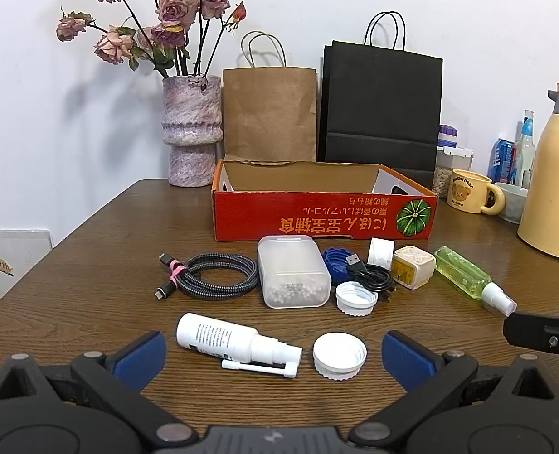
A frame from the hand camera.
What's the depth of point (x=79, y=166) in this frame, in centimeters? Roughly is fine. 79cm.
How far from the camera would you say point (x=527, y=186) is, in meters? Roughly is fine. Depth: 0.73m.
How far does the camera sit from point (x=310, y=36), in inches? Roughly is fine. Maybe 27in.
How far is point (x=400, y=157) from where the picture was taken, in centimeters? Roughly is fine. Roughly 68cm from the viewpoint.
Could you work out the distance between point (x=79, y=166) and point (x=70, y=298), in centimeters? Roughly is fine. Straight line: 62cm.
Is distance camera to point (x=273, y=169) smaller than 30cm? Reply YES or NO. NO
